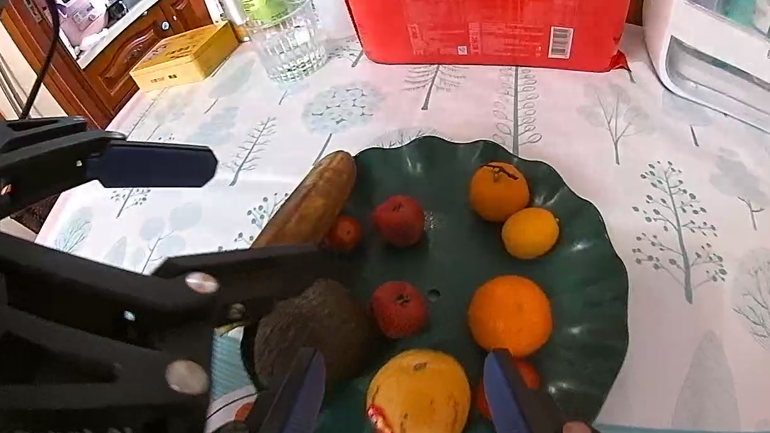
The small lemon-yellow fruit at (530, 234) — how wide is it in reality? Report lengths in mm. -> approximately 38 mm
How far is the small lemon-yellow fruit at (530, 234) from where the picture was taken? Report lengths in mm. -> approximately 226 mm
What's the as-the-crow-flies distance from the dark green scalloped plastic plate at (590, 227) to the red blemish at (380, 422)? Report lengths in mm. -> approximately 173 mm
The red blemish at (380, 422) and the dark green scalloped plastic plate at (590, 227): which one is nearer to the camera? -> the red blemish
